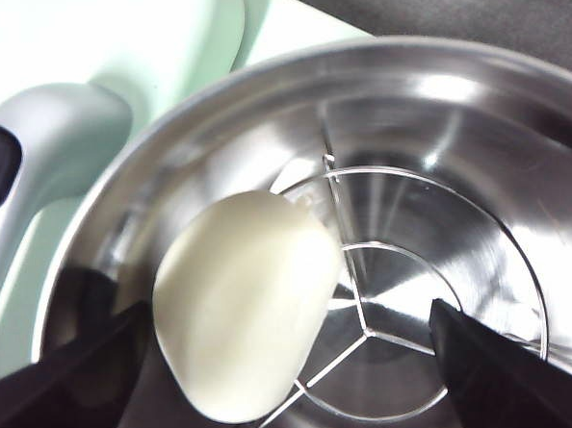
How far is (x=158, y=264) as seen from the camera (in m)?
0.123

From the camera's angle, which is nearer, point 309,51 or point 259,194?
point 309,51

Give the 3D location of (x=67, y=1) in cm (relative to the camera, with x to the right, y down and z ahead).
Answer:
(-7.2, -7.1, 14.5)

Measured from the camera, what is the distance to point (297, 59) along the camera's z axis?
8.6 cm

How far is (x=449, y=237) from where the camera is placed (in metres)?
0.137

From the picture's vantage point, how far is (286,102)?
0.100 meters

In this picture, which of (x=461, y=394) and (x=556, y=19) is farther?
(x=556, y=19)

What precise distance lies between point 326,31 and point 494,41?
9.0 centimetres

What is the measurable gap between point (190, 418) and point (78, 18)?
0.135 meters

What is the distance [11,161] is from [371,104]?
94 mm

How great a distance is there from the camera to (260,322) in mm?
112

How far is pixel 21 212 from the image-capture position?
11.9 centimetres

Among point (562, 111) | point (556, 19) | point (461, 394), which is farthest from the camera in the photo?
point (556, 19)

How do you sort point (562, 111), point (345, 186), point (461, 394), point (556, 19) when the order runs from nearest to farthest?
point (562, 111), point (461, 394), point (345, 186), point (556, 19)

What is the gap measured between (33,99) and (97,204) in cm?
5.0

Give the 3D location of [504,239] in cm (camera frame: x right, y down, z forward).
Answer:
(6.5, 0.7, 13.0)

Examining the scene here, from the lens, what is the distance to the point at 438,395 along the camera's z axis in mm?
149

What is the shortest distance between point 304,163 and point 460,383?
7.0 cm

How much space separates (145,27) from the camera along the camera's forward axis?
0.142 m

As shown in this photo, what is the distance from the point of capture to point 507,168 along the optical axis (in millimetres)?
109

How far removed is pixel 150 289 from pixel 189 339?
0.019m

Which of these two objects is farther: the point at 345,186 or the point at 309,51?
the point at 345,186

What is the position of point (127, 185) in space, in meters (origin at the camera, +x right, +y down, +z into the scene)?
(-0.035, -0.006, 0.097)
